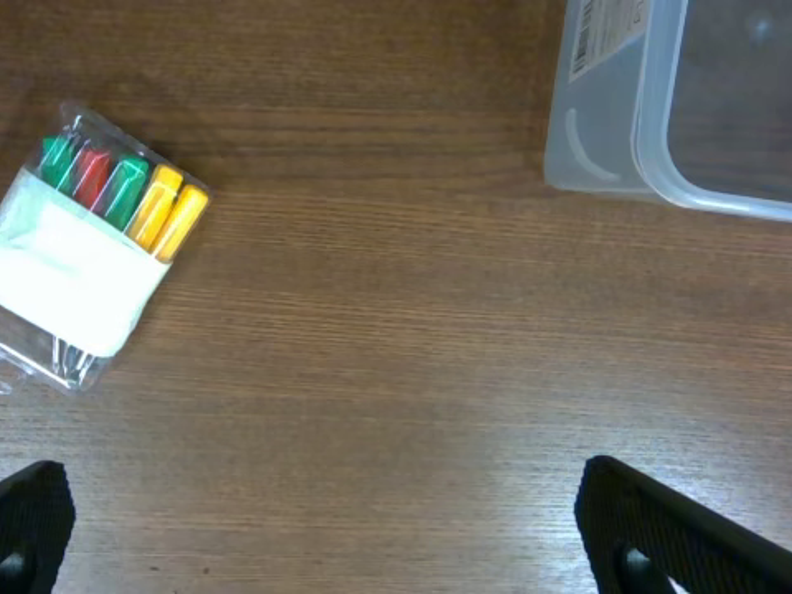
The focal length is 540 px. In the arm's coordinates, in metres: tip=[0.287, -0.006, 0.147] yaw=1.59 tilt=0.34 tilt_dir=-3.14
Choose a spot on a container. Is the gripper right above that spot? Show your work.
Container: pixel (101, 208)
Going straight down, the gripper lands at: (324, 333)
Gap right in the image ≈ -0.092 m
Gap up in the image ≈ 0.056 m
Image right, in the arm's axes = (cos(yaw), sin(yaw)) = (cos(1.59), sin(1.59)) = (-0.019, 1.000)
Image up, in the arm's axes = (-sin(yaw), cos(yaw)) = (-1.000, -0.019)
Move = gap right × image right + gap up × image up = -0.092 × (-0.019, 1.000) + 0.056 × (-1.000, -0.019) = (-0.054, -0.093) m
New position = tip + move = (0.287, -0.006) + (-0.054, -0.093) = (0.233, -0.099) m
Length of the move = √((-0.054)² + (-0.093)²) = 0.108 m
Lined up (within 0.02 m)? 0.108 ≥ 0.02, so no
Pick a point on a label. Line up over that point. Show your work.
Label: pixel (611, 25)
Going straight down, the gripper lands at: (324, 333)
Gap right in the image ≈ 0.103 m
Gap up in the image ≈ 0.122 m
Image right, in the arm's axes = (cos(yaw), sin(yaw)) = (cos(1.59), sin(1.59)) = (-0.019, 1.000)
Image up, in the arm's axes = (-sin(yaw), cos(yaw)) = (-1.000, -0.019)
Move = gap right × image right + gap up × image up = 0.103 × (-0.019, 1.000) + 0.122 × (-1.000, -0.019) = (-0.124, 0.101) m
New position = tip + move = (0.287, -0.006) + (-0.124, 0.101) = (0.163, 0.095) m
Length of the move = √((-0.124)² + 0.101²) = 0.160 m
Lined up before the move (within 0.02 m)? 0.160 ≥ 0.02, so no
